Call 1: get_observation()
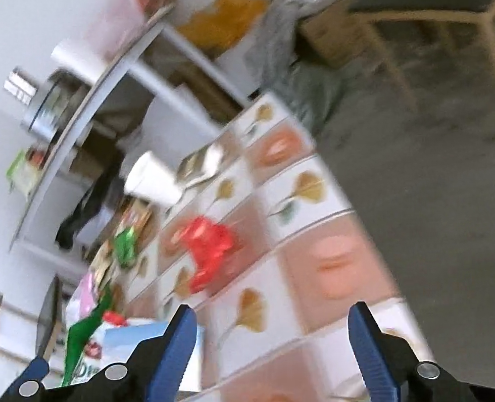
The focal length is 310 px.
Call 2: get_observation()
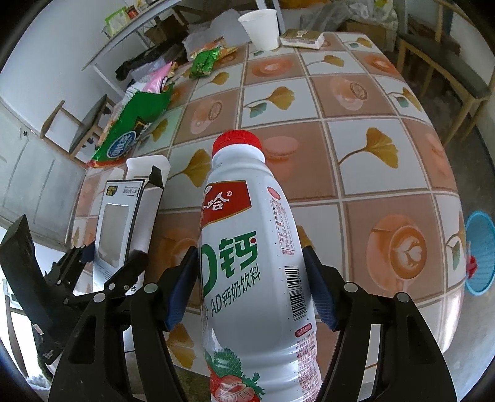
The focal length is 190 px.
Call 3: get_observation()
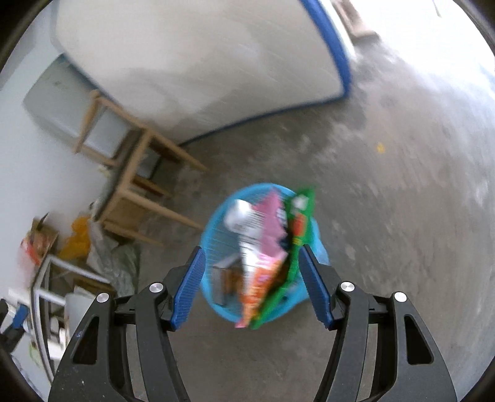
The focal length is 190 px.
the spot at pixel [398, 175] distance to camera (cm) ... 39.4
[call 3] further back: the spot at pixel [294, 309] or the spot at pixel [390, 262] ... spot at pixel [294, 309]
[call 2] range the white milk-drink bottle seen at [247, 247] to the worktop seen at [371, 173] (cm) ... 13.6
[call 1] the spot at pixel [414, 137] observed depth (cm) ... 81.5
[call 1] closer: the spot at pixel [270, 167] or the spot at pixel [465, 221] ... spot at pixel [270, 167]
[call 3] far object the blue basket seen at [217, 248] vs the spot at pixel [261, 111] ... spot at pixel [261, 111]
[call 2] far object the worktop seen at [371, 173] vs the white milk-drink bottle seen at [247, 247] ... worktop
